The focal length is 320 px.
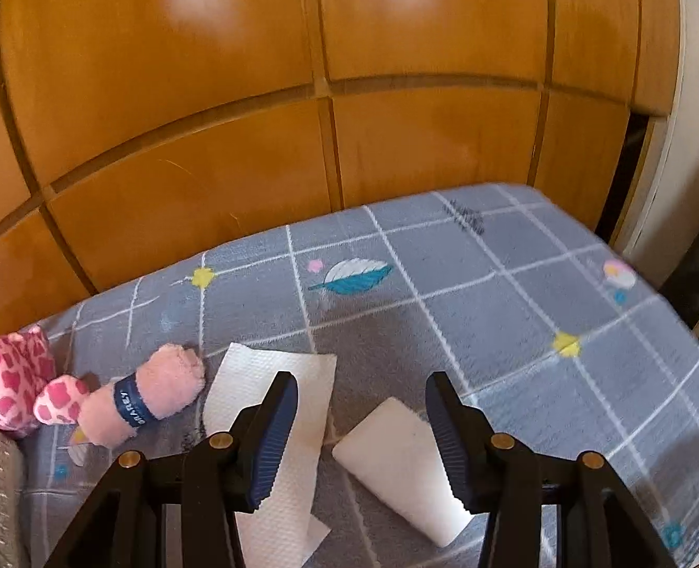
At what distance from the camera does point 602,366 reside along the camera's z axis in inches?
8.36

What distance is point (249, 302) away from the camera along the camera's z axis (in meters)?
0.31

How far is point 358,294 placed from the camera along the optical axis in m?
0.30

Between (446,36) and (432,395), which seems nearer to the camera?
(432,395)

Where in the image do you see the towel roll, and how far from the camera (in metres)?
[148, 398], 0.204 metres

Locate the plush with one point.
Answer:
(6, 372)

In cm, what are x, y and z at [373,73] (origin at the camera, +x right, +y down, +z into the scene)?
(2.7, -25.4, 32.8)

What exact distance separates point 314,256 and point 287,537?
271 millimetres

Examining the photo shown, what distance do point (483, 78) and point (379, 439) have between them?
0.47 meters

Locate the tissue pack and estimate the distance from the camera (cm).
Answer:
[404,466], 17.2 cm

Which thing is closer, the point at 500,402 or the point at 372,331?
the point at 500,402

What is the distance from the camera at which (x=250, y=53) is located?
27.0 centimetres

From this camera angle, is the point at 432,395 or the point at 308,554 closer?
the point at 432,395

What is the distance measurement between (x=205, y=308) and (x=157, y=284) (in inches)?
3.68

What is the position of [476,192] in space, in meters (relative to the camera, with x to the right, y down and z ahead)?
(0.182, -0.134, 0.428)

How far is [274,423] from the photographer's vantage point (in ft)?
0.29

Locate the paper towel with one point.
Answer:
(301, 433)

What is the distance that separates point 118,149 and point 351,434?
380 millimetres

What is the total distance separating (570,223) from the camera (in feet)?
1.21

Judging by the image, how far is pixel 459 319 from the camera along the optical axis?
0.893 ft

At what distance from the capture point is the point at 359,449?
0.604 ft
